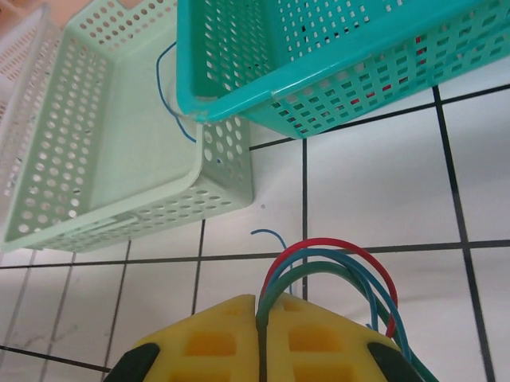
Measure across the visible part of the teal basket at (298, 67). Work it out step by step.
Real span ≈ 19.5 cm
Opposite edges: (178, 69), (473, 69)
Span in pixels = 473 − 178 = 295 px
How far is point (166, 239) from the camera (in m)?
0.308
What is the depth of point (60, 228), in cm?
25.9
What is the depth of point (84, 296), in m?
0.344
